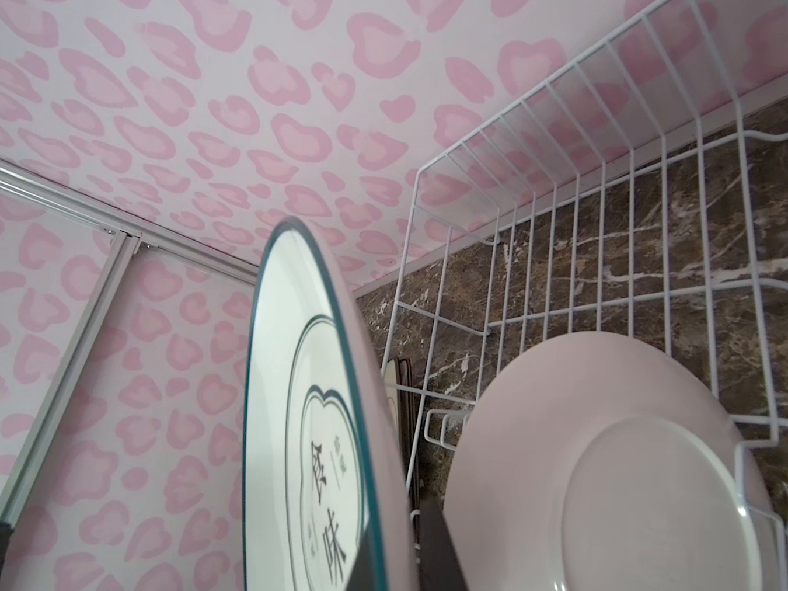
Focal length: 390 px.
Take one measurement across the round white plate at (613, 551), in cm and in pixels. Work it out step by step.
Actual span ≈ 14.9 cm
Edges: (446, 491), (734, 491)
Span in the image = 734 − 446 = 288 px
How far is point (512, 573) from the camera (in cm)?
17.3
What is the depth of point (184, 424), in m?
0.712
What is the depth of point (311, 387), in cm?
15.3
